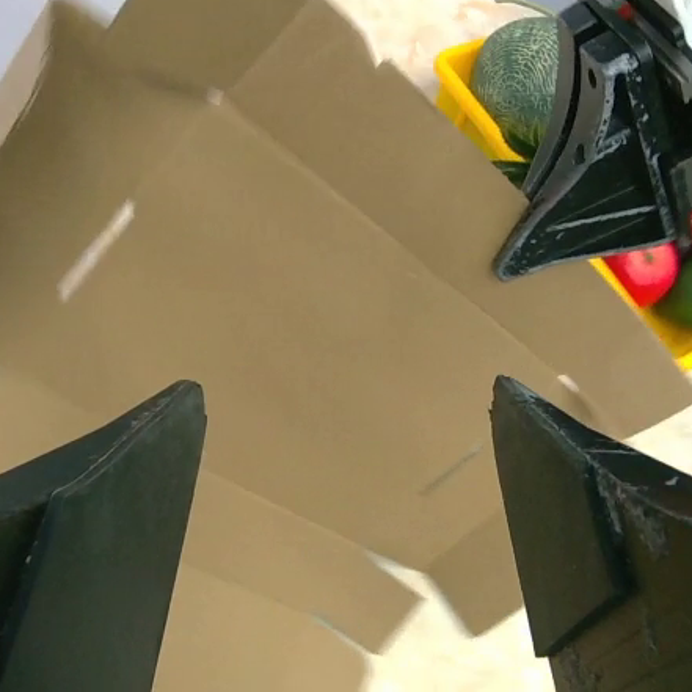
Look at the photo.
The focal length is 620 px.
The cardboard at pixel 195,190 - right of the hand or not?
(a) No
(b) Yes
a
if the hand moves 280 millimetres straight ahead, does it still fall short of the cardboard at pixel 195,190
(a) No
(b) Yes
a
